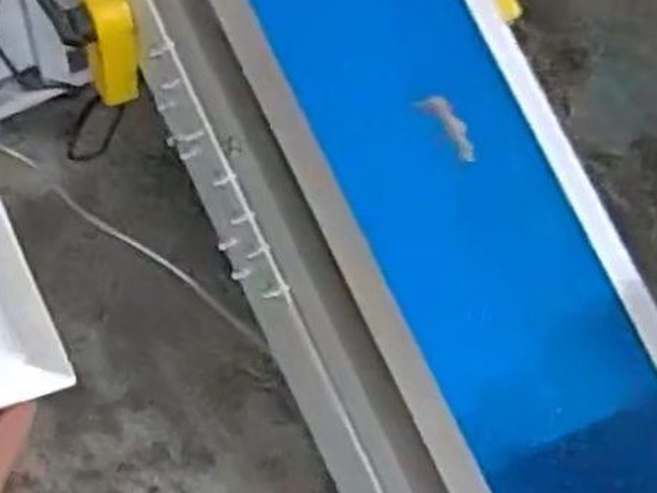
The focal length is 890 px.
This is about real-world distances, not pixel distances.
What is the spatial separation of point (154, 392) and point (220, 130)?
29.66 inches

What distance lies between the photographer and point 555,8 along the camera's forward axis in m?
1.834

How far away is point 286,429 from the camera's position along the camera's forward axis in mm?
1385

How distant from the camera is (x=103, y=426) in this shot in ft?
4.424

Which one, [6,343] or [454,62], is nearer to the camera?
[6,343]

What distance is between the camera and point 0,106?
1.311m

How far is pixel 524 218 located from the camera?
2.653 feet

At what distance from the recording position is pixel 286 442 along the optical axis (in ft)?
4.535

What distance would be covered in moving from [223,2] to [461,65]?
291mm

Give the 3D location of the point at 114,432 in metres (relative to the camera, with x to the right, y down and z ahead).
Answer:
(-0.333, 0.291, 1.351)

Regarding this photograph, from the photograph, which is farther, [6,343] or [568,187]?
[568,187]

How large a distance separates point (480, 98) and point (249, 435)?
749mm

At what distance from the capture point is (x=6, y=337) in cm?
38.1

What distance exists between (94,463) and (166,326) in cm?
24.3

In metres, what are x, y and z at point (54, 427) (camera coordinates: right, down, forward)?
(-0.423, 0.282, 1.325)

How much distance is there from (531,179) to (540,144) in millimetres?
31

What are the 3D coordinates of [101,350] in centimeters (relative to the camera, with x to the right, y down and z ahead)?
(-35.3, 16.1, 135.4)

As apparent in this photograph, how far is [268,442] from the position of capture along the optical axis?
138.1 cm

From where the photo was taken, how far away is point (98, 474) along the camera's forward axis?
133.9 centimetres

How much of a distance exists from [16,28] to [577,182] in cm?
67.2
